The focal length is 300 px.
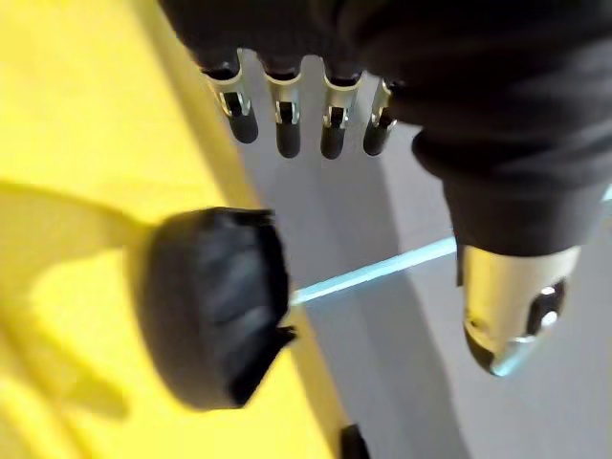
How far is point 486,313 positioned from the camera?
126 mm

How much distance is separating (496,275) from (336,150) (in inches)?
5.65

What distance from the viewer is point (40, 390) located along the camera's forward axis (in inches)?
4.22

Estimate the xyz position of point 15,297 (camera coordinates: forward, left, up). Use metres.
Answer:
(0.108, 0.109, -0.019)

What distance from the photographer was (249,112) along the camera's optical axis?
0.486 ft

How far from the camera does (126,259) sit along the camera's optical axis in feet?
0.525

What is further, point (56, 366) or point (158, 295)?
point (158, 295)

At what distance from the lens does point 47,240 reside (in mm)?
126

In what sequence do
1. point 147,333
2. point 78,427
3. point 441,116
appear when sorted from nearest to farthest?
point 441,116
point 78,427
point 147,333

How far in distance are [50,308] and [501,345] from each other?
0.196 metres

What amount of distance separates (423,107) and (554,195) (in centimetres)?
3.5

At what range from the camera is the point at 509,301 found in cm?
11.0

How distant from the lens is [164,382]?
156 mm

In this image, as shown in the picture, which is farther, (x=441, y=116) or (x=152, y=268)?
(x=152, y=268)

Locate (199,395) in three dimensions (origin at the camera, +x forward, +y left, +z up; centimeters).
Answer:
(16.8, 6.4, -8.4)

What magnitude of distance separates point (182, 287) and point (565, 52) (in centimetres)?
17.2

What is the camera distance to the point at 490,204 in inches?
2.79

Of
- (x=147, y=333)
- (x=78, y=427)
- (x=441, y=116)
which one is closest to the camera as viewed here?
(x=441, y=116)

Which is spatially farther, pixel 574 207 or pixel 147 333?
pixel 147 333

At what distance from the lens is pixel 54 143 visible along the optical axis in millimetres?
147

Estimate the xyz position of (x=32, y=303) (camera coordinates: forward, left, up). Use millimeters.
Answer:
(112, 107, -22)

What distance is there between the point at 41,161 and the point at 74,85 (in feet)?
0.234

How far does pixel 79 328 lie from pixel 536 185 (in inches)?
6.48
